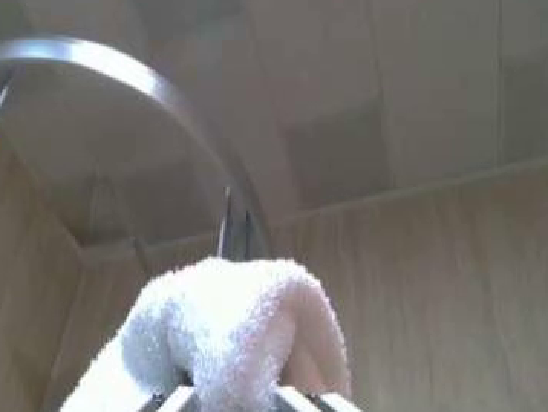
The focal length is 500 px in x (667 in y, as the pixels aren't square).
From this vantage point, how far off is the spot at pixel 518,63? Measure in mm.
approx. 1477 millimetres
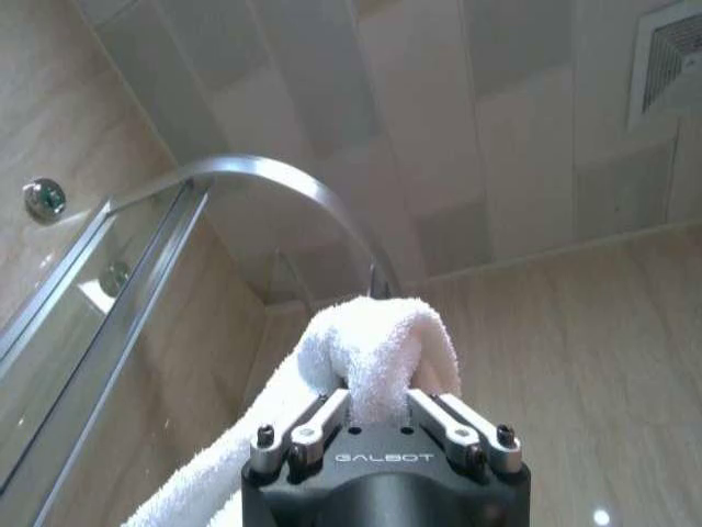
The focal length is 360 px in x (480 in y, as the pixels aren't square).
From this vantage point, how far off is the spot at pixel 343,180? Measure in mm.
approx. 1482 millimetres
